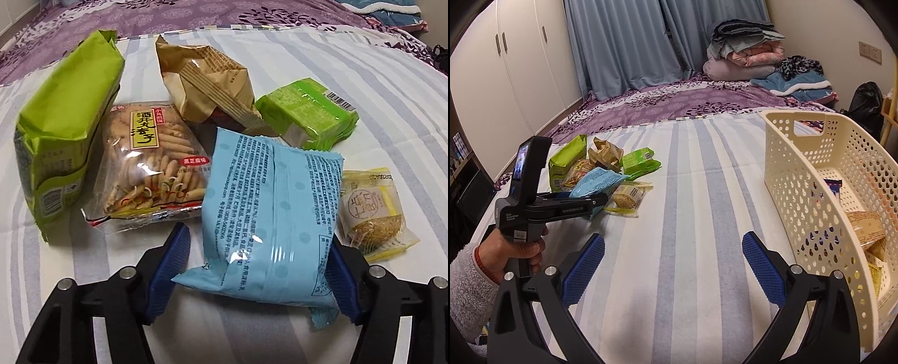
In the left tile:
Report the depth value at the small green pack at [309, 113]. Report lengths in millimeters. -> 150 mm.
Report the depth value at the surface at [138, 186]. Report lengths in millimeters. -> 108 mm.
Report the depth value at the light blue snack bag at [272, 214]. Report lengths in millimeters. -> 98 mm.
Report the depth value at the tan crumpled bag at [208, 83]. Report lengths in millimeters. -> 123 mm.
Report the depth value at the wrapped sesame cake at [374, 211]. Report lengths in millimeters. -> 107 mm.
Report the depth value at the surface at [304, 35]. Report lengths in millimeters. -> 334 mm.
